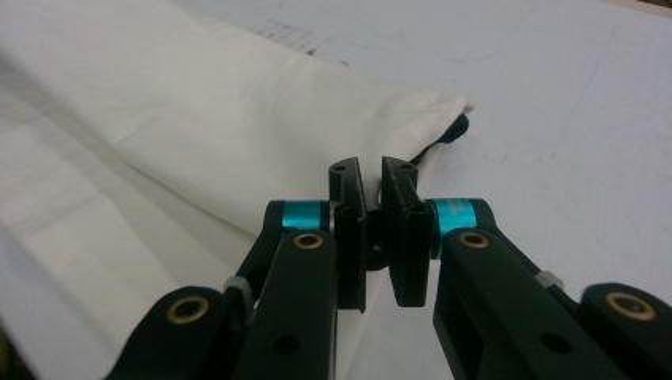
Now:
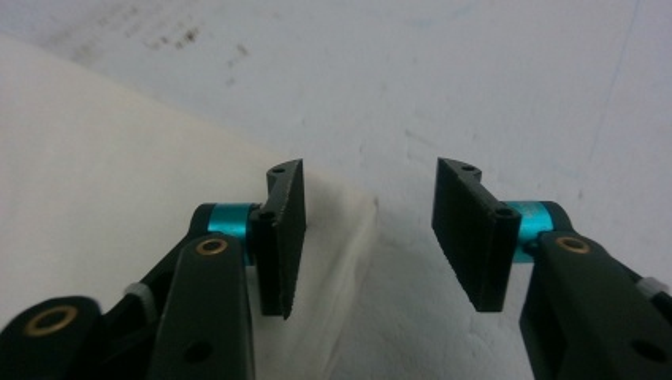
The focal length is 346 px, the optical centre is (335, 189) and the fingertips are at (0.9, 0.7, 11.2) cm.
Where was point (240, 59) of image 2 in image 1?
[343, 68]
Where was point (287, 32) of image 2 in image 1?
[372, 58]
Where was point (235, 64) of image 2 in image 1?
[339, 71]
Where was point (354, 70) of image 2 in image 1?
[416, 82]
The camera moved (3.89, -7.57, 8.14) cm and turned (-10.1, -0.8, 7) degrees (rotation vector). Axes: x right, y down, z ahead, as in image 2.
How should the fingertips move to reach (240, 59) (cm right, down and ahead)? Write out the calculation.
Same point in image 1: (343, 68)
Lens distortion: small
Without the rotation = (343, 68) rotated by (10.1, 0.8, -7) degrees = (329, -6)
Parallax in x = 329 - 240 = 89 px
Pixels from centre = 329 - 335 = -6 px
Depth = (focal length * move right - pixels from centre * move ahead) / parallax = (346 * 3.89 - (-6) * 8.14) / 89 = (1345.94 - (-48.84)) / 89 = 1394.78 / 89 = 15.7 cm
Right of the camera = (x - centre x) * depth / focal length = (240 - 335) * 15.7 / 346 = -4.3 cm
Down from the camera = (y - centre y) * depth / focal length = (59 - 189) * 15.7 / 346 = -5.9 cm
Offset = (right, down, depth) - fingertips = (-4.3, -5.9, 15.7) - (0.9, 0.7, 11.2) = (-5.2, -6.6, 4.5) cm
Between the fingers? no
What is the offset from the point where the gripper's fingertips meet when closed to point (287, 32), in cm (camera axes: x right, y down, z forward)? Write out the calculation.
Same point in image 1: (372, 58)
Lens distortion: small
Without the rotation = (372, 58) rotated by (10.1, 0.8, -7) degrees = (359, -22)
Parallax in x = 359 - 287 = 72 px
Pixels from centre = 359 - 335 = 24 px
Depth = (focal length * move right - pixels from centre * move ahead) / parallax = (346 * 3.89 - 24 * 8.14) / 72 = (1345.94 - 195.36) / 72 = 1150.58 / 72 = 16.0 cm
Right of the camera = (x - centre x) * depth / focal length = (287 - 335) * 16.0 / 346 = -2.2 cm
Down from the camera = (y - centre y) * depth / focal length = (32 - 189) * 16.0 / 346 = -7.3 cm
Offset = (right, down, depth) - fingertips = (-2.2, -7.3, 16.0) - (0.9, 0.7, 11.2) = (-3.1, -8.0, 4.8) cm
Between the fingers? no
